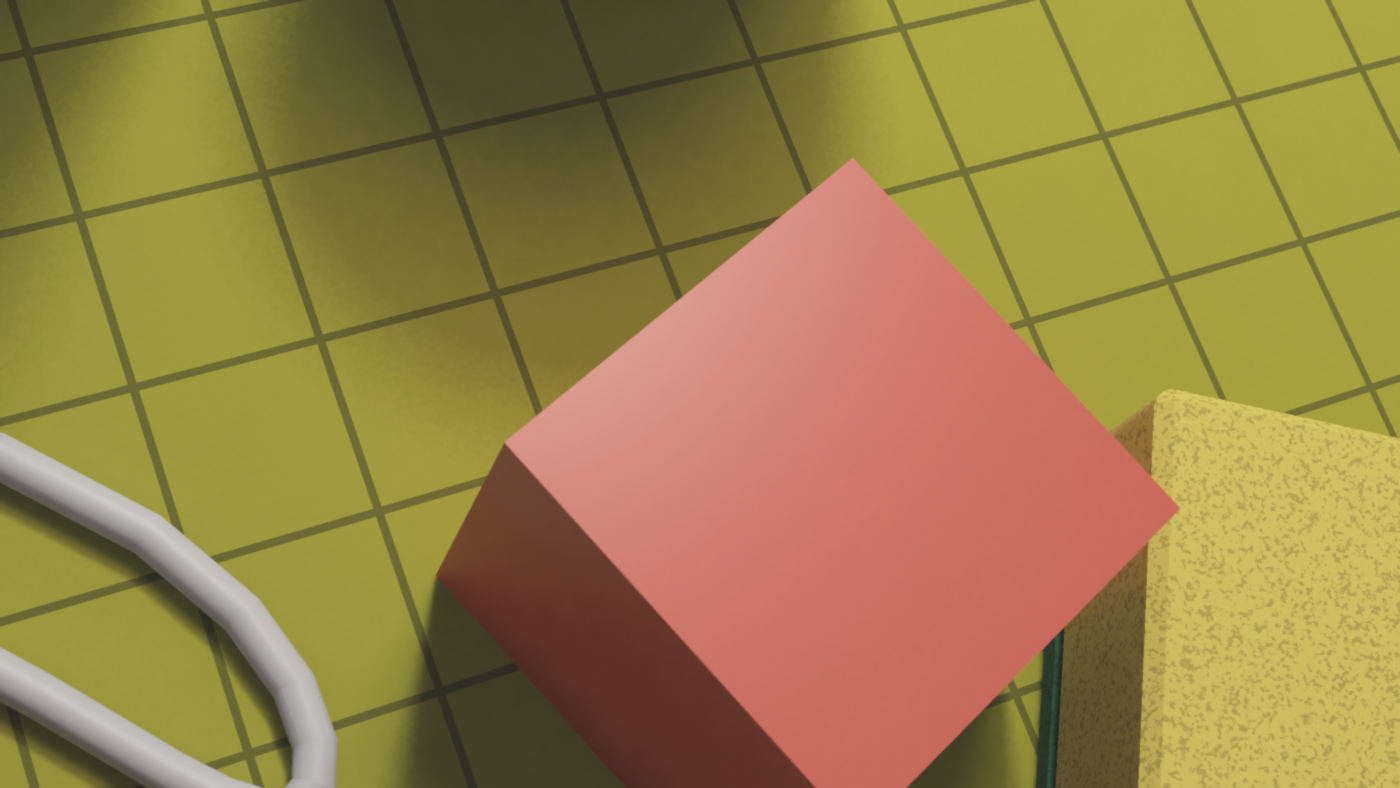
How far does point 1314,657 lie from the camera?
266 millimetres

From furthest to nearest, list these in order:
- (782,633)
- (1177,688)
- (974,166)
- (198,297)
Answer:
(974,166) → (198,297) → (1177,688) → (782,633)

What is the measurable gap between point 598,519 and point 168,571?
0.070 metres

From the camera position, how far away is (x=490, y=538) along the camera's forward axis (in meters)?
0.250

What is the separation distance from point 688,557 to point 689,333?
0.026 m

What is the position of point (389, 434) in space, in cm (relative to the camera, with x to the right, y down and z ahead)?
(-4.2, 0.6, 28.3)

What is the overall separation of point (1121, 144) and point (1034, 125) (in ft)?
0.049

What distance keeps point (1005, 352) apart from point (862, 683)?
0.148ft

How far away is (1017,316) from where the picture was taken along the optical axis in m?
0.314

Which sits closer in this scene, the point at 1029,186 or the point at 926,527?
the point at 926,527

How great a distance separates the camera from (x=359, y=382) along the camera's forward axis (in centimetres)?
28.4

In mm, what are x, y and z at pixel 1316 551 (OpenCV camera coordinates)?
(81, 21, 271)

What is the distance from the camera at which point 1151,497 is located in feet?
0.799

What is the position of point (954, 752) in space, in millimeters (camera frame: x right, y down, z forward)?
(35, 50, 288)

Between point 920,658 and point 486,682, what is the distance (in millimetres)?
70

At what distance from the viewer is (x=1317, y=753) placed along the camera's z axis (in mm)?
261

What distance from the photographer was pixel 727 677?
0.732 feet

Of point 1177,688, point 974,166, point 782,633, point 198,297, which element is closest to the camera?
point 782,633

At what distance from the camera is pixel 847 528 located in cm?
23.3

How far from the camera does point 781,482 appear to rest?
23.2 cm

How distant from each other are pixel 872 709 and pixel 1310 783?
0.225 ft
